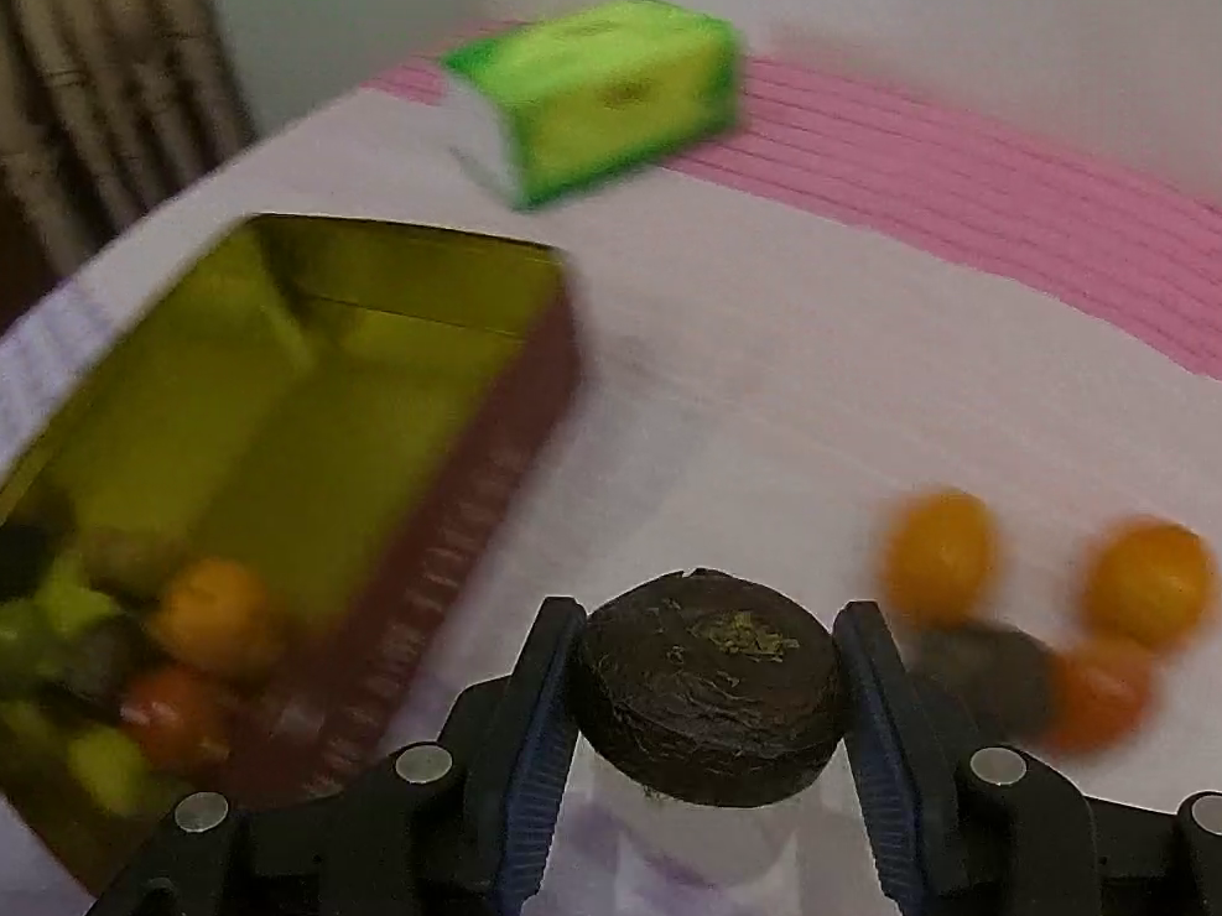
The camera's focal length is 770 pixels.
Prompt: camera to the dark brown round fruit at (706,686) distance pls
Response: 9.8 centimetres

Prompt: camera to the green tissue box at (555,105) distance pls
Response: 31.5 centimetres

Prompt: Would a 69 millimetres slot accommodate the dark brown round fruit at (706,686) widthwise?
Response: Yep

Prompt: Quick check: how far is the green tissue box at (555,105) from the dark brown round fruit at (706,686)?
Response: 28.7 centimetres

